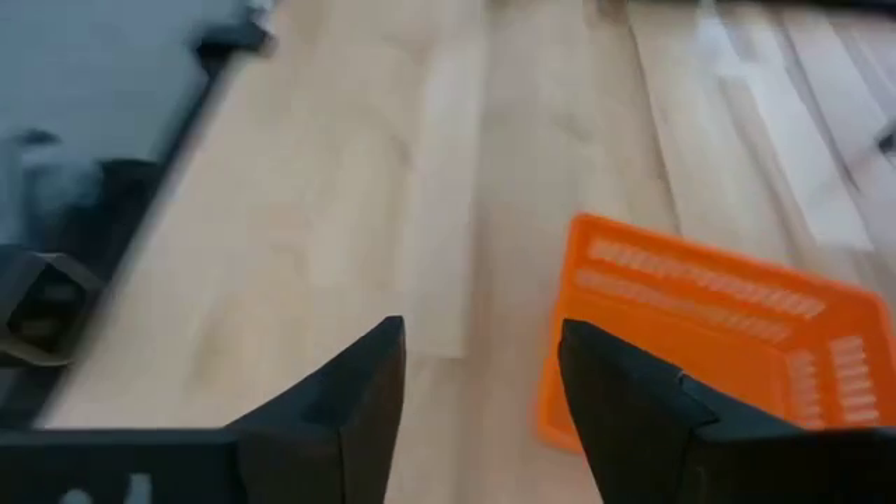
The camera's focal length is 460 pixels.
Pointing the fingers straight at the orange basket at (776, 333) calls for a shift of 17.1 centimetres right and 7.3 centimetres down.
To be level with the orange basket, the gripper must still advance 12.3 centimetres.
